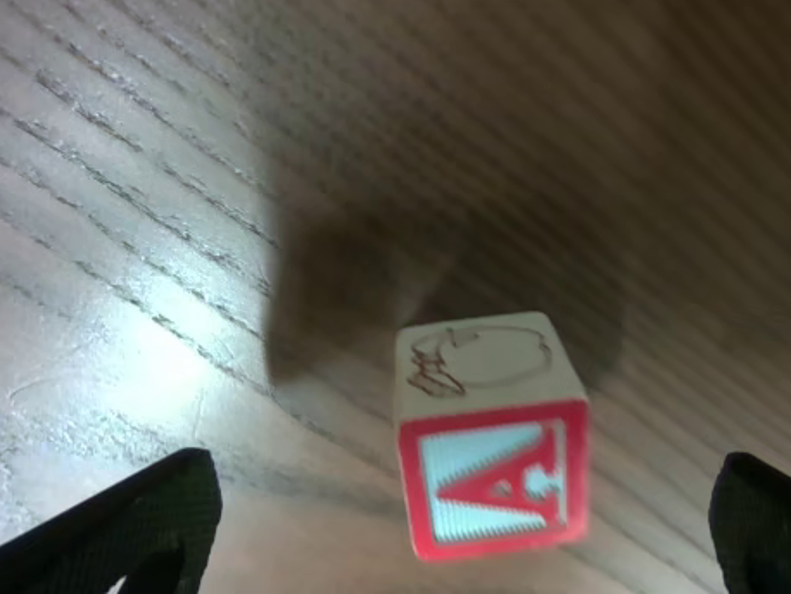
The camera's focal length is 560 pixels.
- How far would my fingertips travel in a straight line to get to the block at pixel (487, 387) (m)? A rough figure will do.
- 0.02 m
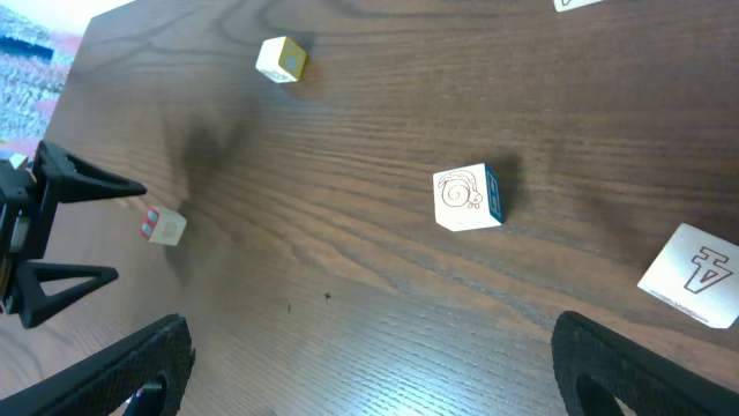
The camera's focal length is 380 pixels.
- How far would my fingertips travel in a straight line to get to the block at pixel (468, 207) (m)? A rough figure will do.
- 0.13 m
